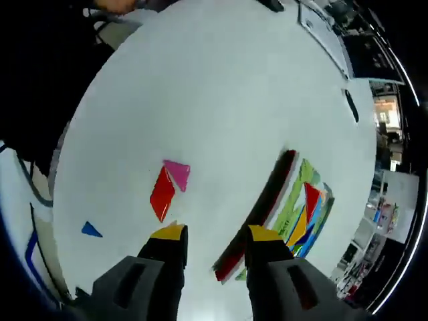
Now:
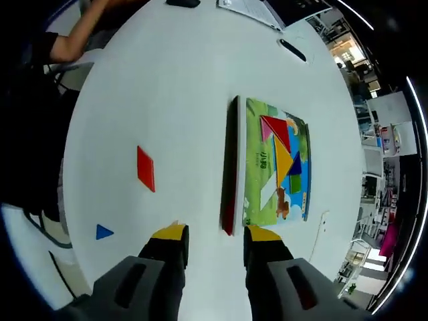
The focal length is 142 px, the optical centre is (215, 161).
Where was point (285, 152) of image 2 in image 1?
[304, 223]
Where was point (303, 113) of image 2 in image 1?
[335, 182]
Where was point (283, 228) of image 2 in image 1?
hidden
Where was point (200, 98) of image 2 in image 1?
[257, 135]
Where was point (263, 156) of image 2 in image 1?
[286, 224]
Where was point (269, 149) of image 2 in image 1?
[295, 218]
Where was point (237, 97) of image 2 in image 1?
[295, 152]
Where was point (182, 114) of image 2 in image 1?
[231, 147]
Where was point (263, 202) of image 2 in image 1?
hidden
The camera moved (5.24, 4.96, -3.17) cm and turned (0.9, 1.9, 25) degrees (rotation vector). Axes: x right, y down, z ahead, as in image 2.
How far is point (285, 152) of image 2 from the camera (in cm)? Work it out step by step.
In image 1: (304, 223)
Lens distortion: too large to triangulate
Depth ≈ 21.9 cm
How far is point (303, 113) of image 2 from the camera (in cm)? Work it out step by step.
In image 1: (335, 182)
Lens distortion: too large to triangulate
Depth ≈ 28.3 cm
